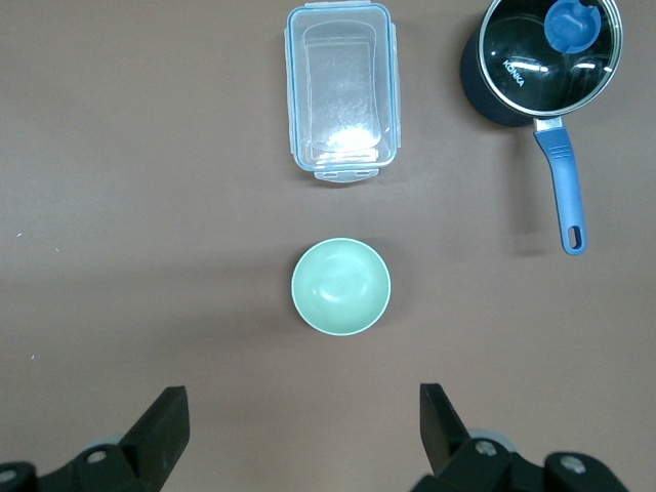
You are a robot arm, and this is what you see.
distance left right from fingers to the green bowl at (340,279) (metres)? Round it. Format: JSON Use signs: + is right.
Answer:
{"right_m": 0.03}
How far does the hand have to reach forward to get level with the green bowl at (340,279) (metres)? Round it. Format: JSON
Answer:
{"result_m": 0.41}
